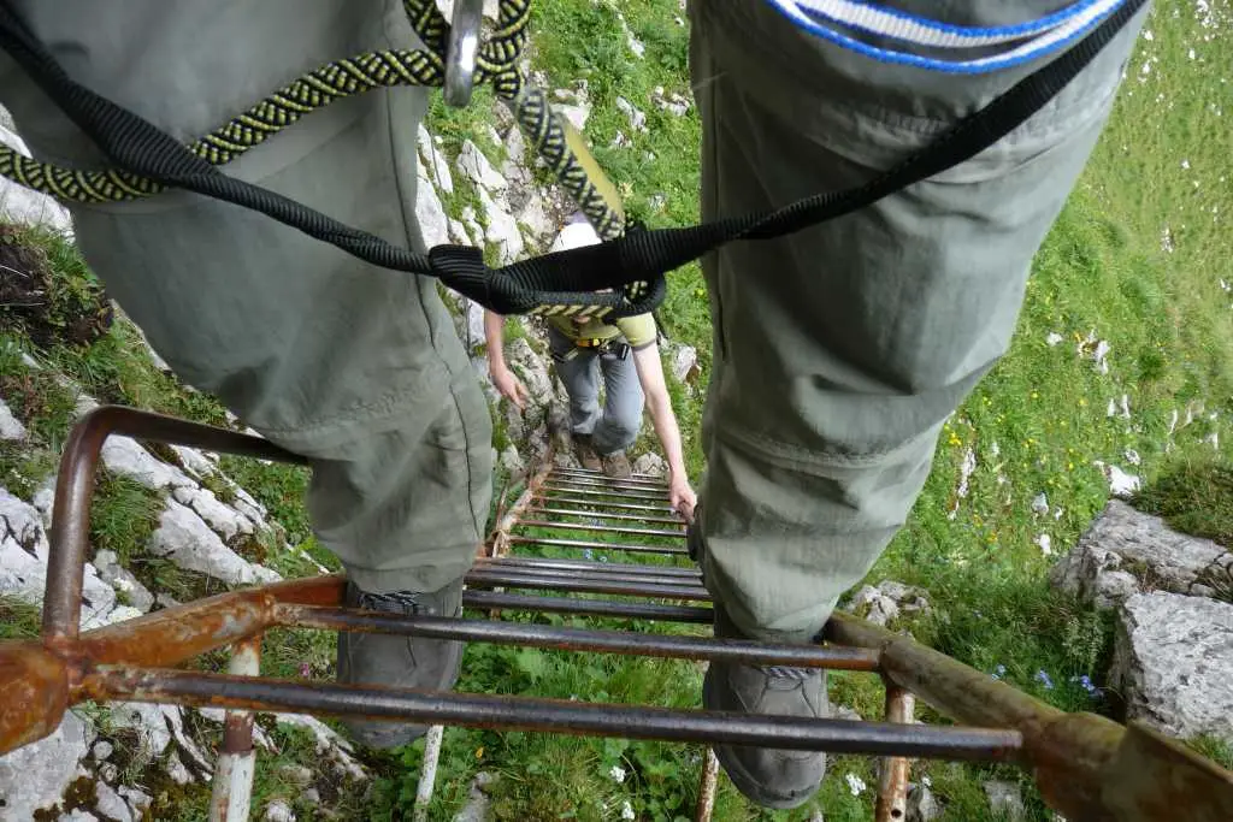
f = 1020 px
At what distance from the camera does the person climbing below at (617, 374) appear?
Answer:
around 9.0 ft
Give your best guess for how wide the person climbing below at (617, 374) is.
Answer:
around 1.3 ft
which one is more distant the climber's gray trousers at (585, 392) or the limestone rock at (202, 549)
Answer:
the climber's gray trousers
